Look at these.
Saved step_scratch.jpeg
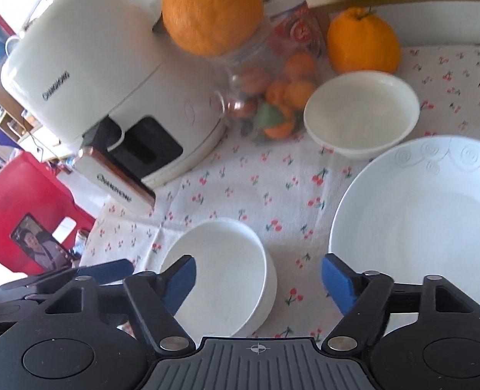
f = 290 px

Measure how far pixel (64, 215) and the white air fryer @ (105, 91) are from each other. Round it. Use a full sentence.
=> A straight line from pixel (64, 215) to the white air fryer @ (105, 91) would be 36 cm long.
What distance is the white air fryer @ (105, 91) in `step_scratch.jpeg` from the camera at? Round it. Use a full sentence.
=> The white air fryer @ (105, 91) in `step_scratch.jpeg` is at a depth of 28 cm.
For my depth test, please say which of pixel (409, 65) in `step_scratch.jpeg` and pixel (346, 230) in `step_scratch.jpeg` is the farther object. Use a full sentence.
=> When pixel (409, 65) in `step_scratch.jpeg` and pixel (346, 230) in `step_scratch.jpeg` are compared by camera distance, the farther is pixel (409, 65) in `step_scratch.jpeg`.
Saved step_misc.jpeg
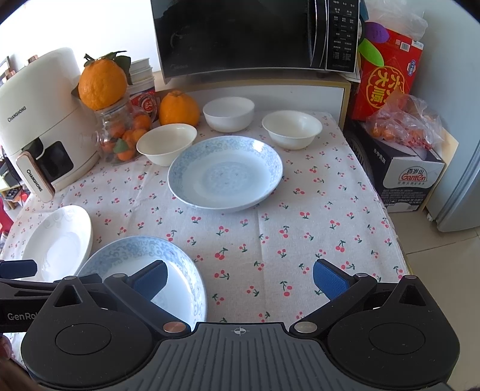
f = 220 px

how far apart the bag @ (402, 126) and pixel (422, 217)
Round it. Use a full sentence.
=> The 3D distance between the bag @ (402, 126) and pixel (422, 217) comes to 40 cm.
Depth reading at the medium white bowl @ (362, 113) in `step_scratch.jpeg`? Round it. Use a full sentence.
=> The medium white bowl @ (362, 113) in `step_scratch.jpeg` is at a depth of 29 cm.
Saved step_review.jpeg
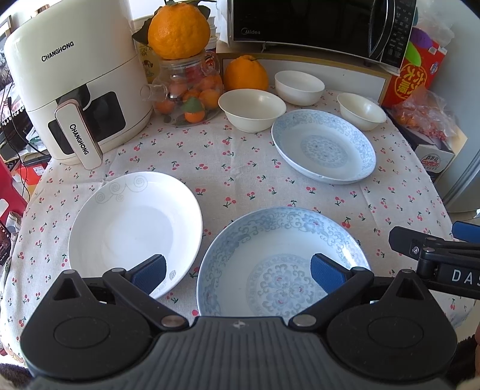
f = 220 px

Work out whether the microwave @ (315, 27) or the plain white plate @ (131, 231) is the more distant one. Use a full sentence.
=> Of the two, the microwave @ (315, 27) and the plain white plate @ (131, 231), the farther is the microwave.
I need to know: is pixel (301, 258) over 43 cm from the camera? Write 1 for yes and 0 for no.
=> 0
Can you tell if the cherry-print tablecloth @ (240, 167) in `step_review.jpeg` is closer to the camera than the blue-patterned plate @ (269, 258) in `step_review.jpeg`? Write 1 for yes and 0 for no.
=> 0
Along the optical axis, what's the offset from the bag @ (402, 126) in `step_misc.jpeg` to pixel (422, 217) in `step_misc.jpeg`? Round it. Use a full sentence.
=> Along the viewing axis, pixel (422, 217) in `step_misc.jpeg` lies beyond the bag @ (402, 126) in `step_misc.jpeg` by 17 cm.
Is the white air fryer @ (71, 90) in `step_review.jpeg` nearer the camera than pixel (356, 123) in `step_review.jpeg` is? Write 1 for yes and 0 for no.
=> 1
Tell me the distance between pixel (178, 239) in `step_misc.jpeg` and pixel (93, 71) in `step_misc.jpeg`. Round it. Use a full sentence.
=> A straight line from pixel (178, 239) in `step_misc.jpeg` to pixel (93, 71) in `step_misc.jpeg` would be 33 cm long.
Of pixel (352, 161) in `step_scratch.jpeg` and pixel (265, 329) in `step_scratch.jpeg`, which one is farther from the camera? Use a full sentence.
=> For pixel (265, 329) in `step_scratch.jpeg` versus pixel (352, 161) in `step_scratch.jpeg`, the deeper object is pixel (352, 161) in `step_scratch.jpeg`.
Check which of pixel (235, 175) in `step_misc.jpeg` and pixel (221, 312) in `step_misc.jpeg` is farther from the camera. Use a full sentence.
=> Checking pixel (235, 175) in `step_misc.jpeg` against pixel (221, 312) in `step_misc.jpeg`, the farther from the camera turns out to be pixel (235, 175) in `step_misc.jpeg`.
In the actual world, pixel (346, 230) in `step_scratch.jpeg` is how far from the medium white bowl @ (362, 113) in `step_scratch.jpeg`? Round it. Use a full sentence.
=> In the real scene, pixel (346, 230) in `step_scratch.jpeg` and the medium white bowl @ (362, 113) in `step_scratch.jpeg` are separated by 16 cm, point to point.
